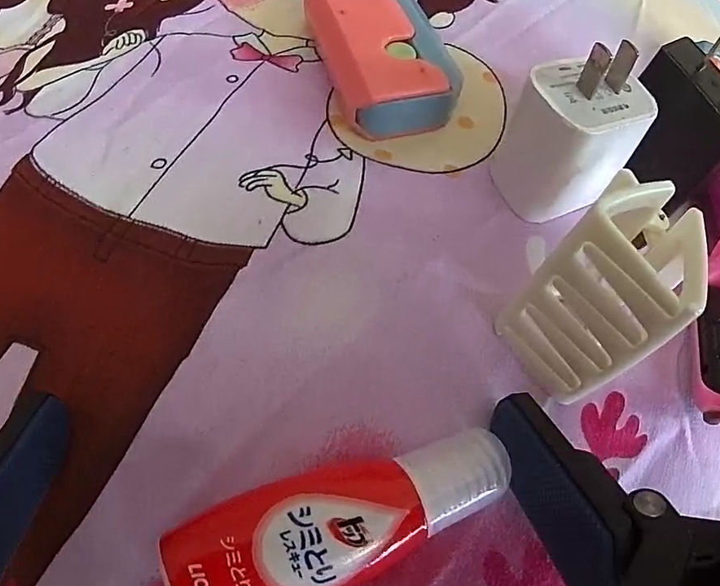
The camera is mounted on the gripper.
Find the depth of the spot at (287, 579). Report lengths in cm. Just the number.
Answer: 8.2
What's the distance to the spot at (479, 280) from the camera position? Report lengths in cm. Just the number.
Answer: 13.5
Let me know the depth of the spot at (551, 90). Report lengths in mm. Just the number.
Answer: 118
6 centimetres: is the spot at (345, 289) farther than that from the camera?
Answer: yes
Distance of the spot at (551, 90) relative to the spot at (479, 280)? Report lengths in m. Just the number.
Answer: 0.055
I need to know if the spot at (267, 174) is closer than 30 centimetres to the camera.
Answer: yes
